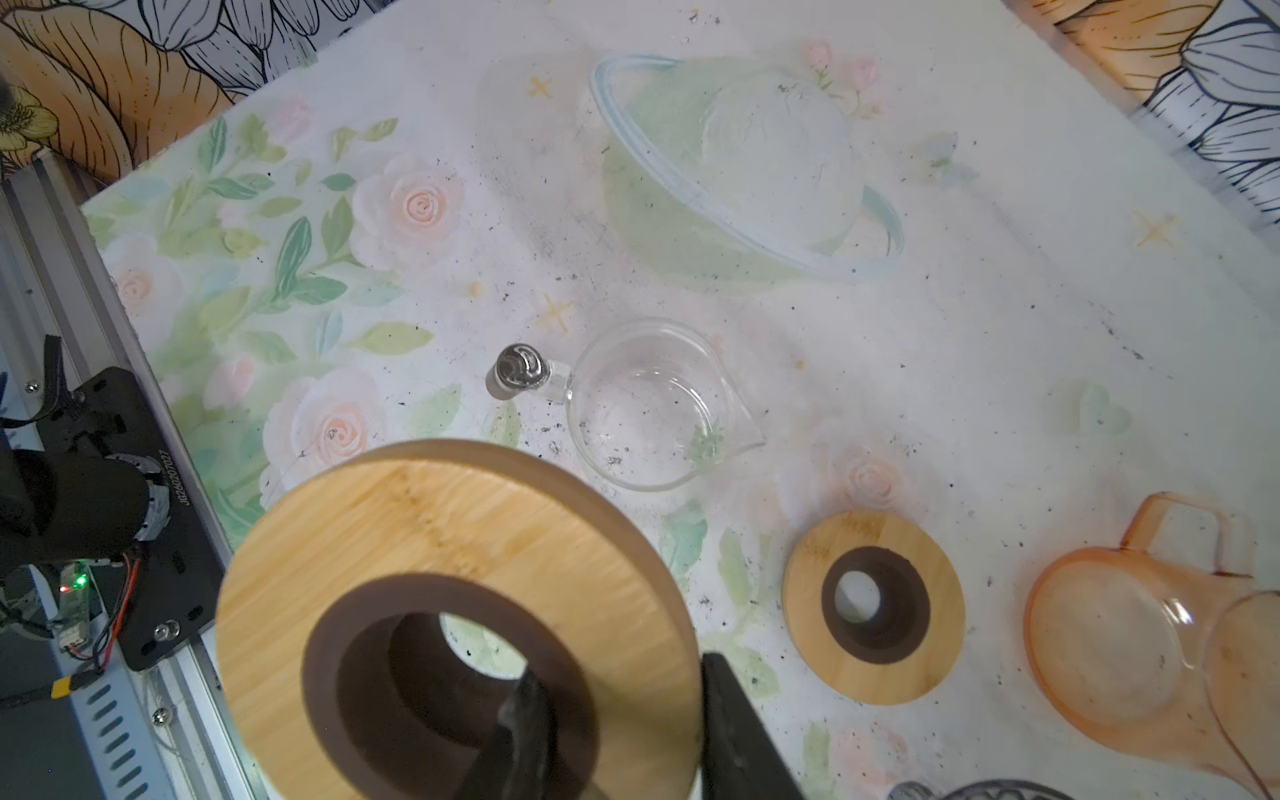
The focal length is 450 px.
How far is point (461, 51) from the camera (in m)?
0.379
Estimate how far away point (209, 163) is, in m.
0.372
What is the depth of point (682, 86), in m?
0.361
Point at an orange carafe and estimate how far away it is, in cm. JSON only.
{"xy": [1153, 640], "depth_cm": 27.0}
